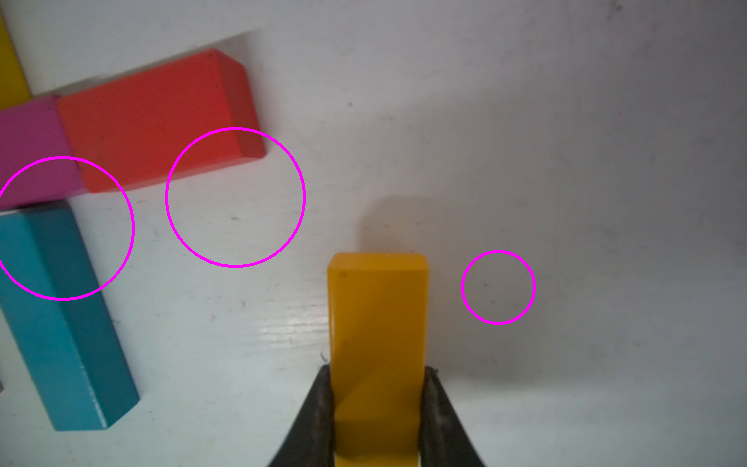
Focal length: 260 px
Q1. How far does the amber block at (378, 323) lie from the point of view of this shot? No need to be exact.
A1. The depth is 8 centimetres.

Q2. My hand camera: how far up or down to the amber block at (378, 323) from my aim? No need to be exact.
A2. Move 3 centimetres up.

